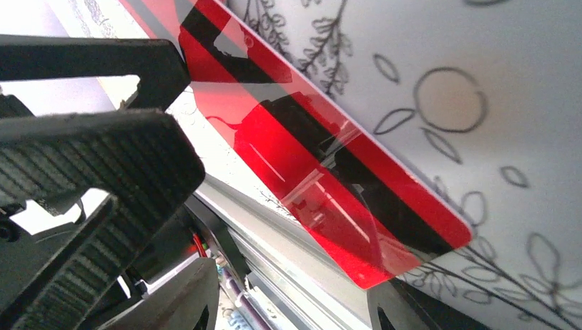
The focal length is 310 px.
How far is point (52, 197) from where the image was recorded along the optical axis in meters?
0.109

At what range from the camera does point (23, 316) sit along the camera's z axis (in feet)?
0.177

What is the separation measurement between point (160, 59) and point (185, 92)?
28 mm

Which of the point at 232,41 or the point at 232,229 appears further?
the point at 232,229

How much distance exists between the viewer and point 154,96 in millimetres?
100

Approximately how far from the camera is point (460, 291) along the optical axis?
5.6 cm

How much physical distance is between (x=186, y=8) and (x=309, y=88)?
0.046m

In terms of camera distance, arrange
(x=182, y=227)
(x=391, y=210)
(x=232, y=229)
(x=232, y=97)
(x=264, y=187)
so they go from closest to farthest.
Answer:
(x=391, y=210) → (x=232, y=97) → (x=264, y=187) → (x=232, y=229) → (x=182, y=227)

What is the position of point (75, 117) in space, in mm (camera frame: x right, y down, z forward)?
(-33, -7, 47)

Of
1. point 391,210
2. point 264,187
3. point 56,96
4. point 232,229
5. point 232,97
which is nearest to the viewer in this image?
point 391,210

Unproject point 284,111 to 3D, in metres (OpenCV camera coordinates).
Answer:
(-0.002, -0.012, 0.068)

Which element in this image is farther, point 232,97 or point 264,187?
point 264,187

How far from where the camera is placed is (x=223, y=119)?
0.326 ft

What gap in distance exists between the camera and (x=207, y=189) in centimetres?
21.1

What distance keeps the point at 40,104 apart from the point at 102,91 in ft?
0.275

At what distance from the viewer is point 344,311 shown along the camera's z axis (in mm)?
110

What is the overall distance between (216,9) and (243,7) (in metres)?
0.011

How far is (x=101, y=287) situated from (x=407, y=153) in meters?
0.061

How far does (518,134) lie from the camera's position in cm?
3.4

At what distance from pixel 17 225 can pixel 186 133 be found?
0.079 m

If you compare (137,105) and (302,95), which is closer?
(302,95)

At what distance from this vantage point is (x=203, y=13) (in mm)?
74

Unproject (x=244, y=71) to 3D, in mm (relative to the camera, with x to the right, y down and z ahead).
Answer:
(-11, -22, 73)
